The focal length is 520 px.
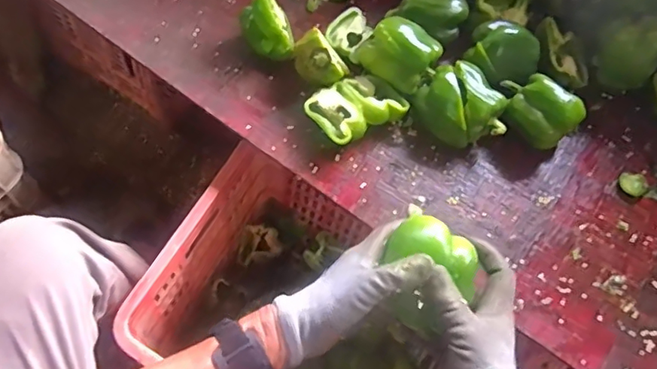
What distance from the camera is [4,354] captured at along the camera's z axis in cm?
40.1

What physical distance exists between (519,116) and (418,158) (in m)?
0.13

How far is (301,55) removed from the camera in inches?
25.59

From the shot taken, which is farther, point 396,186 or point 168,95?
point 168,95

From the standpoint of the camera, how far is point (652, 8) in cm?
67.5

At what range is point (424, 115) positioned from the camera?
0.66 meters

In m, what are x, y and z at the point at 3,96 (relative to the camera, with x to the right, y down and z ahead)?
(-0.655, -0.177, 1.001)

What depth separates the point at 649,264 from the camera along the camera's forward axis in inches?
24.89

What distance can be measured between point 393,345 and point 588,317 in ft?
0.93

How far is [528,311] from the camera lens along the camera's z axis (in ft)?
1.92

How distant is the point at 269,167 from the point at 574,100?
1.426 ft

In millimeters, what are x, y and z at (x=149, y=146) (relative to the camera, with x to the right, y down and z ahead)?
(-345, -73, 980)

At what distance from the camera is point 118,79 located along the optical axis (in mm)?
968

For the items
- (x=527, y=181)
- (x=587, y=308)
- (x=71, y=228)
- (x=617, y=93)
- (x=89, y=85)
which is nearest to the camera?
(x=71, y=228)

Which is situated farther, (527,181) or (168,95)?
(168,95)

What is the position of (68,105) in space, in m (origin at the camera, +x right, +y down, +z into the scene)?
(-0.533, -0.162, 1.027)

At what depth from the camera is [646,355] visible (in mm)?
582

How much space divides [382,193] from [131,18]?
416 mm

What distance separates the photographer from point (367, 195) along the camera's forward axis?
24.29 inches

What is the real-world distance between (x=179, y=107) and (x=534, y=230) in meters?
0.68

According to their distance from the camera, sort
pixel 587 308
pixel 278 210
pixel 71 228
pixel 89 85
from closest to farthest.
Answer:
pixel 71 228 < pixel 587 308 < pixel 278 210 < pixel 89 85

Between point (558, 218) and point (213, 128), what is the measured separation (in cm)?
62.1

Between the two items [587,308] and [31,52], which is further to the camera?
[31,52]
